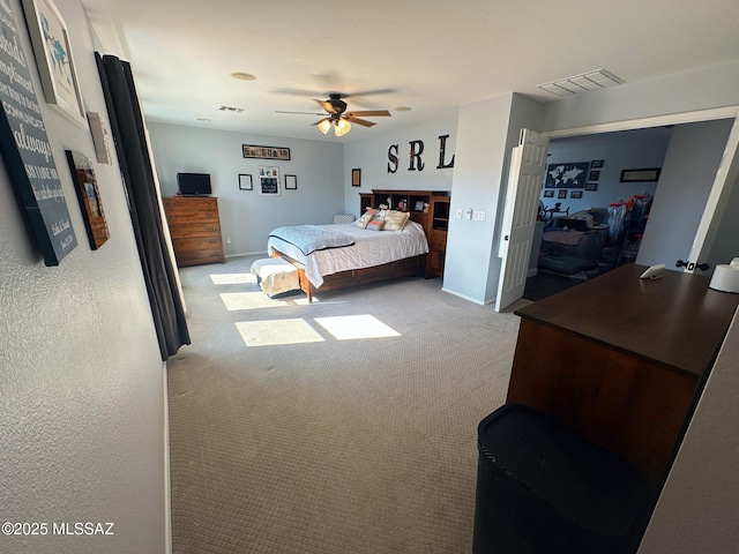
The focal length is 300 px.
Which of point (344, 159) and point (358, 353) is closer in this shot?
point (358, 353)

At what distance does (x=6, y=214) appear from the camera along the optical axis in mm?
447

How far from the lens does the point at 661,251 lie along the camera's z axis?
3.45 m

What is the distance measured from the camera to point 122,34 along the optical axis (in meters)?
2.01

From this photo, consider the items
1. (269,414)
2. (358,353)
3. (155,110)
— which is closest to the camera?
(269,414)

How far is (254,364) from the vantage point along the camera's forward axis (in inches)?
98.3

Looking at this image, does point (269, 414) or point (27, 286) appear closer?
point (27, 286)

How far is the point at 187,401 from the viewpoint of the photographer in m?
2.05

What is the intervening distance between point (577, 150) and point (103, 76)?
903 centimetres

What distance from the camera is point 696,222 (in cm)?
312

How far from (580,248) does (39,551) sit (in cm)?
675

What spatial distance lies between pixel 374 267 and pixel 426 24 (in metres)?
2.91

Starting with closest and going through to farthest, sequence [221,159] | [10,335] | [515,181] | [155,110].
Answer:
[10,335] < [515,181] < [155,110] < [221,159]

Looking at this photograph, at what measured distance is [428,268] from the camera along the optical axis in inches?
189

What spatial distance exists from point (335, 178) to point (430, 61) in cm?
468

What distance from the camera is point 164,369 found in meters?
2.27

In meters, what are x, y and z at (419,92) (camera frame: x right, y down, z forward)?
(0.53, -1.95, 3.13)

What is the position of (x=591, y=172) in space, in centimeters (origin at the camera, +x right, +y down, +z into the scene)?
(545, -256, 725)

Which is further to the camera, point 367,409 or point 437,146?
point 437,146

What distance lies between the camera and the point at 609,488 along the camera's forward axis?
2.99ft

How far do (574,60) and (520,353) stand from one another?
7.78 feet

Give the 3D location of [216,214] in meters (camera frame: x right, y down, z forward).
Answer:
(-2.73, -1.12, 5.28)

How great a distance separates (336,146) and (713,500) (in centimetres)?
713
